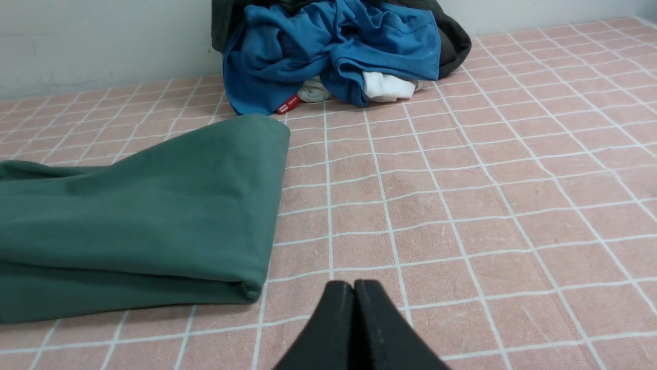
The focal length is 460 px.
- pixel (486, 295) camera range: 30.5 centimetres
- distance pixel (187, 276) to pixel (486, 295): 19.9 centimetres
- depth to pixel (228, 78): 58.2 centimetres
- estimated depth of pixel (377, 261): 34.3 centimetres
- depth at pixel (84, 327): 32.3 centimetres
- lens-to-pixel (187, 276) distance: 31.3 centimetres
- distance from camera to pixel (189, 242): 32.4 centimetres
